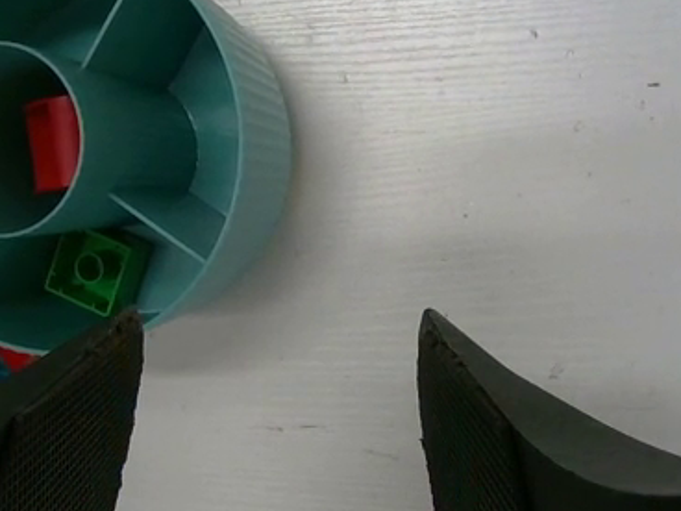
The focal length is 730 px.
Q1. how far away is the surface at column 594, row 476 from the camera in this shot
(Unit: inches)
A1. around 2.7 in

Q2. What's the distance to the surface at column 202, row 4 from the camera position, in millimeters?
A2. around 236 mm

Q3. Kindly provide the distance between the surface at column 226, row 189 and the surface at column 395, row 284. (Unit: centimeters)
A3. around 8.5 cm

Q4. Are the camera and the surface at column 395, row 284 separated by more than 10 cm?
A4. yes

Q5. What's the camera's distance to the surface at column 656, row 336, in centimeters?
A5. around 30.9 cm

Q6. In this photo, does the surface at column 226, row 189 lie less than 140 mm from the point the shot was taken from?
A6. no

